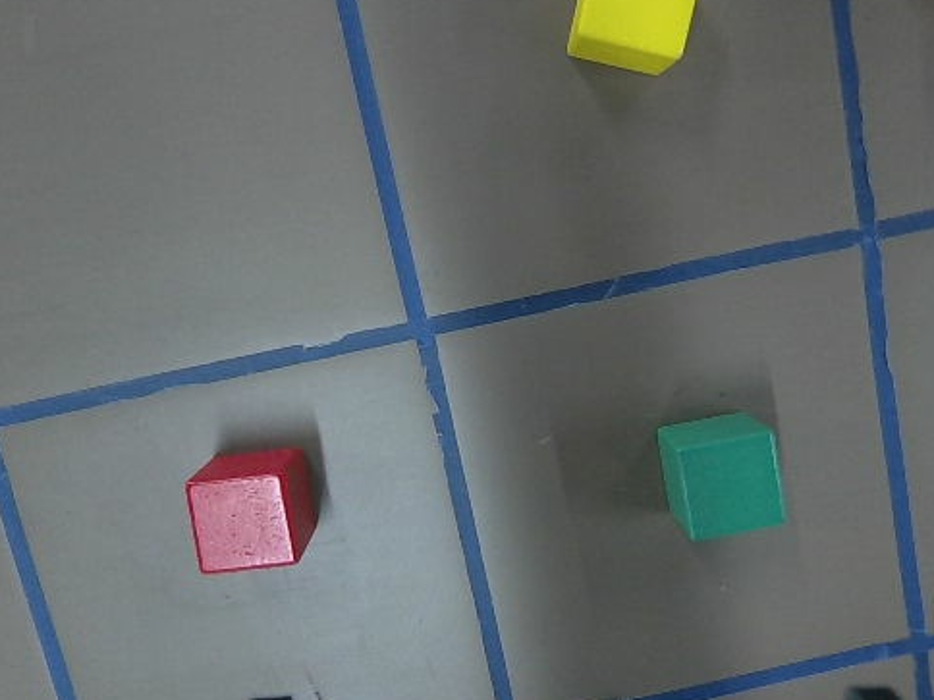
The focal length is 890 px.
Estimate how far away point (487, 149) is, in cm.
46.5
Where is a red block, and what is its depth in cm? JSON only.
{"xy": [249, 502], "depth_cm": 44.1}
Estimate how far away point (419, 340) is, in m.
0.48
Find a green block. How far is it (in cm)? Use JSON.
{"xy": [722, 463], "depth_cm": 44.7}
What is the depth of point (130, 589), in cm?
50.2
